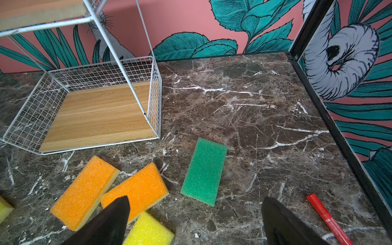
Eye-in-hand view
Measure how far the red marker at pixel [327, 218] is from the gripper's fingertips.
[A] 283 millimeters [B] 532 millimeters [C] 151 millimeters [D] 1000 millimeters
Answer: [A]
